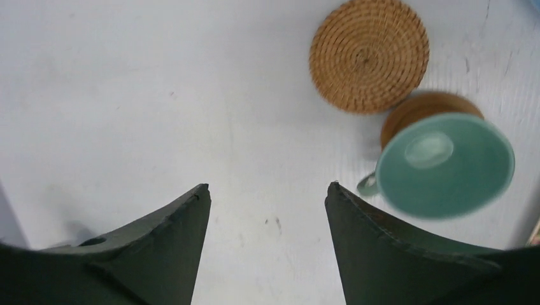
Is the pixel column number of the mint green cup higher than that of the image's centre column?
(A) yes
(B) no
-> A
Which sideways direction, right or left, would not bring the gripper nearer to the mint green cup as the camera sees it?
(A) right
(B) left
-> B
